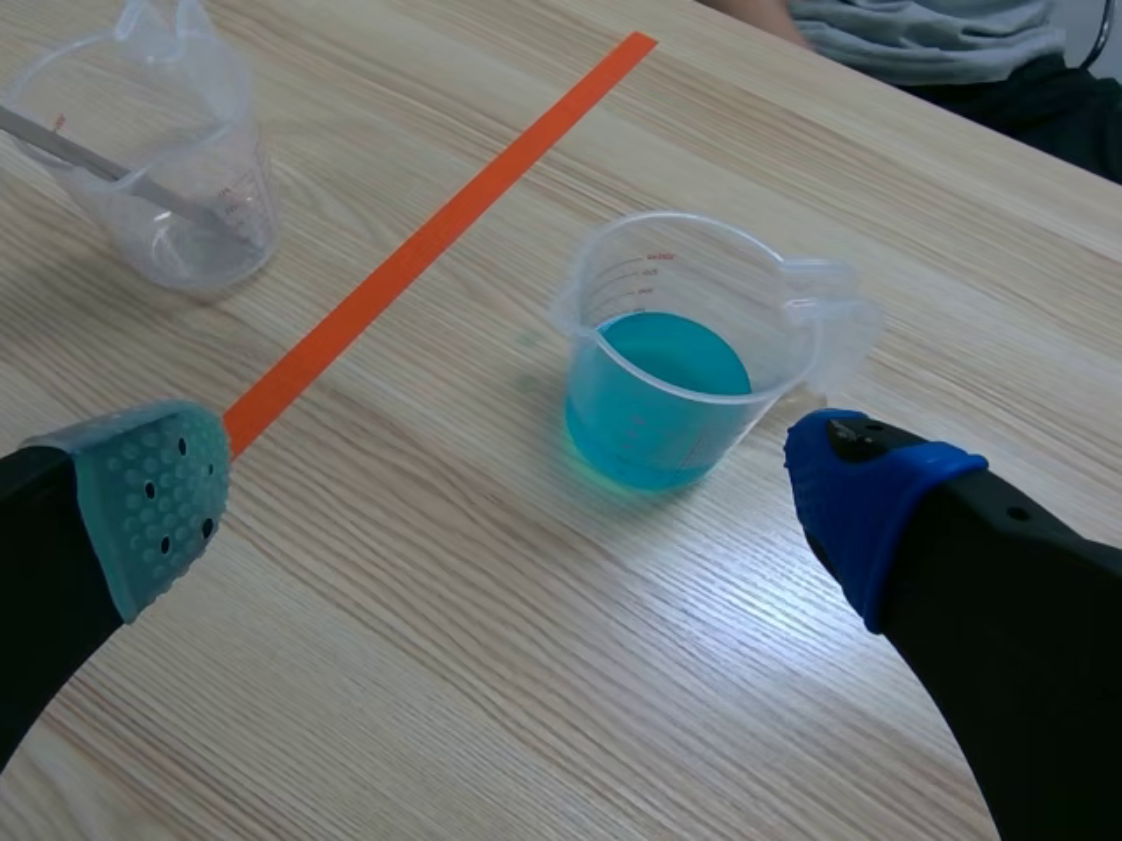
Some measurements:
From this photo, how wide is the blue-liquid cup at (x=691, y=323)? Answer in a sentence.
The span of the blue-liquid cup at (x=691, y=323) from edge to edge is 0.107 m.
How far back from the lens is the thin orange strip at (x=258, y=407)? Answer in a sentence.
In camera coordinates, the thin orange strip at (x=258, y=407) has a depth of 0.308 m.
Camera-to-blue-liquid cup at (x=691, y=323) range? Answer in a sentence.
The estimated depth of the blue-liquid cup at (x=691, y=323) from the camera is 0.308 m.
